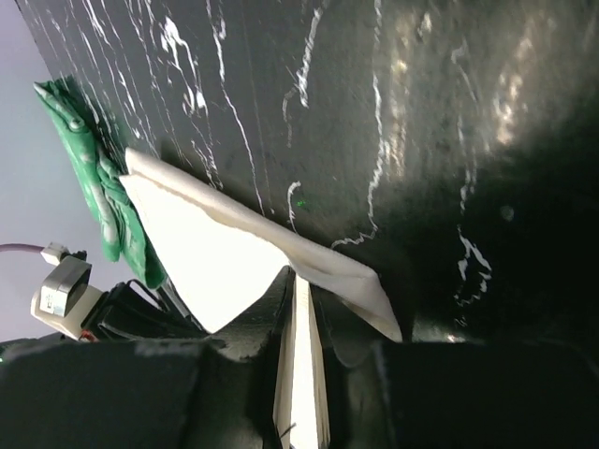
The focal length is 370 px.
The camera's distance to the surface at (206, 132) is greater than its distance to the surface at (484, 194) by 10.3 cm.
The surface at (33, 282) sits 73.9 cm from the camera.
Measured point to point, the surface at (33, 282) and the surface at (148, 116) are 68.9 cm apart.
